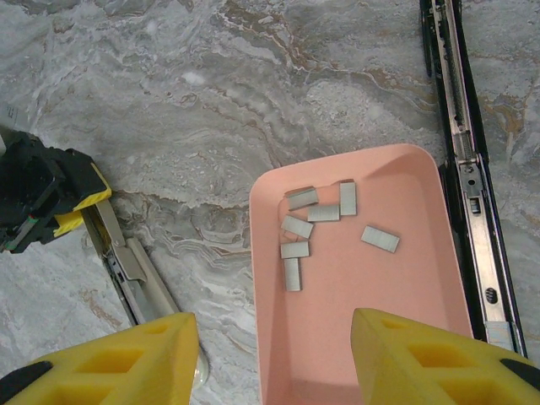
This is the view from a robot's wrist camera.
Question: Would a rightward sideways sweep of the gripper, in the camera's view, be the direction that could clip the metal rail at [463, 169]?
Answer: Yes.

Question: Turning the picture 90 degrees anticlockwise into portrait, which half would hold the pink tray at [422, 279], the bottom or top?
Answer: Top.

